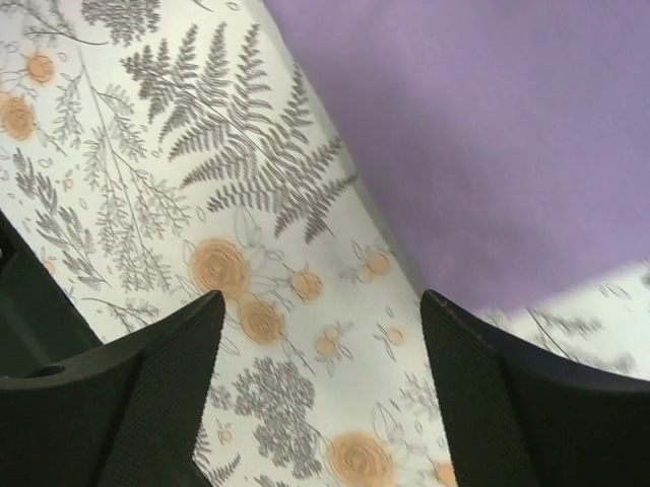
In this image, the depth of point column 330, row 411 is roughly 9.6 inches.
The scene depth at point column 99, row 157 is 10.0 inches.
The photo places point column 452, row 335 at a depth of 4.4 inches.
